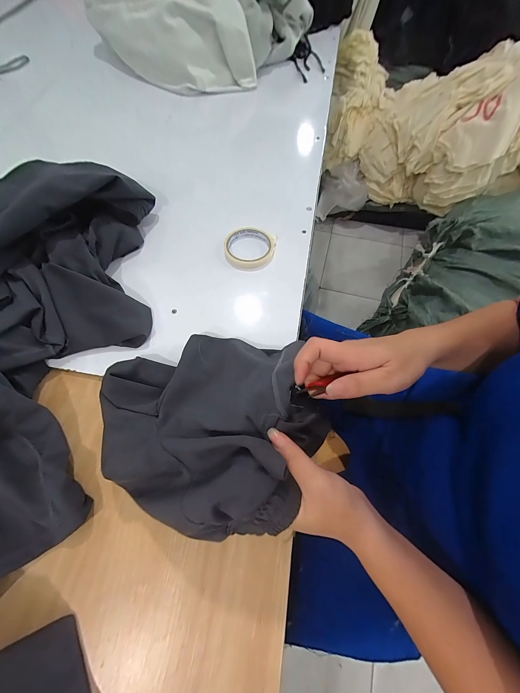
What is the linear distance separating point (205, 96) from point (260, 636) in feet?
3.775

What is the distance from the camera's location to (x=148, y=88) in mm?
806

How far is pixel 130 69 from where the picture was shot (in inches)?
30.52

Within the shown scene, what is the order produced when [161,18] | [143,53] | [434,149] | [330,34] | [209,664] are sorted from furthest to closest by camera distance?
[434,149], [330,34], [143,53], [161,18], [209,664]

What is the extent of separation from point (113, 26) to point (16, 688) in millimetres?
1310

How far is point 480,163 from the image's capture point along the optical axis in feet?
3.706

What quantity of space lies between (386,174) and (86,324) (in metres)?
1.536

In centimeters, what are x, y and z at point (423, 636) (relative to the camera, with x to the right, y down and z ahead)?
(13.5, 24.0, 22.1)

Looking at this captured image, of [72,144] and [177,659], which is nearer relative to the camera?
[177,659]

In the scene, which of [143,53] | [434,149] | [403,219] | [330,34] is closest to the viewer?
[143,53]

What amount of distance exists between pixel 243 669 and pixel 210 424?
26.5cm

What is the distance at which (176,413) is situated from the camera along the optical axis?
0.346m

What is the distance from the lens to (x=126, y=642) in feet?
0.980

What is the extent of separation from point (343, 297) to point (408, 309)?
471 millimetres

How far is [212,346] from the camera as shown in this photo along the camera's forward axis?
0.405 metres

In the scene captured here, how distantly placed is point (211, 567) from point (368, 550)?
0.675 ft

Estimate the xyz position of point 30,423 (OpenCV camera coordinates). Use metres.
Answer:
(-0.311, 0.105, 0.362)

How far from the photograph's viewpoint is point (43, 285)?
43.3cm

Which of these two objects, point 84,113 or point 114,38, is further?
point 84,113

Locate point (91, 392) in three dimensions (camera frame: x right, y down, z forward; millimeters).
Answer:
(-261, 71, 414)

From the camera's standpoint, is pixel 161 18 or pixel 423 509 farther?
pixel 161 18

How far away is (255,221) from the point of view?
4.753 feet

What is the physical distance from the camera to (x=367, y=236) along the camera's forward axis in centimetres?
154.7
